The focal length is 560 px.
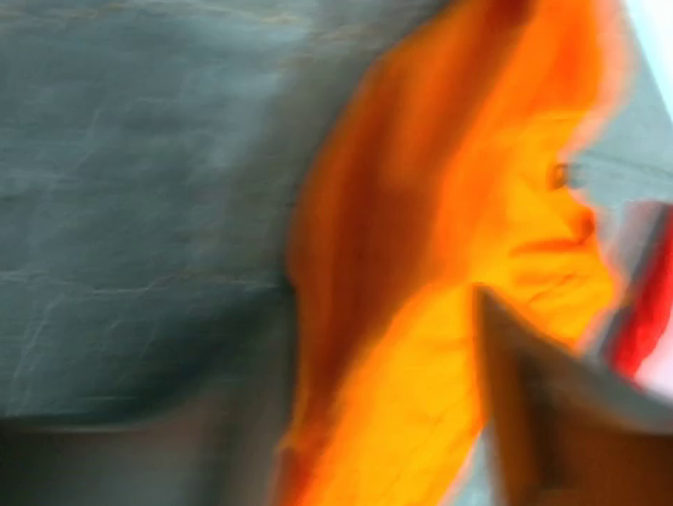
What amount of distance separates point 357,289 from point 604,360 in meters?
0.436

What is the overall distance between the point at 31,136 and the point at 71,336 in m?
0.039

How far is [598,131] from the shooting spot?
279 millimetres

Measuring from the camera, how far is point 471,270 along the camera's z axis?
0.132 meters

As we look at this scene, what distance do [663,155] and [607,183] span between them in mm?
121

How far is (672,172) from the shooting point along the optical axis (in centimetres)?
44.9

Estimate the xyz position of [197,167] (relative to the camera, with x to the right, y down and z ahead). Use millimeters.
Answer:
(-28, -18, 116)

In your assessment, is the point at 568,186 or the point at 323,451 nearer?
the point at 323,451

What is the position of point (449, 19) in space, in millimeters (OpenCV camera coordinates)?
(30, -62, 143)

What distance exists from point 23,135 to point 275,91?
51 mm

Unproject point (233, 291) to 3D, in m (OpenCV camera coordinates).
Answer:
(-0.024, 0.009, 0.136)

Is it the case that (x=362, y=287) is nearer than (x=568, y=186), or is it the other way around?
(x=362, y=287)

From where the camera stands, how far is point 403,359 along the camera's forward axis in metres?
0.134

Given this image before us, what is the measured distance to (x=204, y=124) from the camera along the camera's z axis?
11.4 cm

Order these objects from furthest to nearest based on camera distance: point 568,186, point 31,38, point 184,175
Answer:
point 568,186, point 184,175, point 31,38

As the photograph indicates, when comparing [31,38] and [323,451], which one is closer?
[31,38]

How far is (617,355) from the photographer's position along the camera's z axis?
48.1cm

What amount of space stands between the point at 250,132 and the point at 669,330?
2.164 feet

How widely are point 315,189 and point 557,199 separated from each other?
141mm

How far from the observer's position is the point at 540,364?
0.089 metres

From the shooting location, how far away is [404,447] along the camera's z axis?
15.4 centimetres

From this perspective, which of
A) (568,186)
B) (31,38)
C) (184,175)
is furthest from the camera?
(568,186)

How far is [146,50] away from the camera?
10.0 centimetres
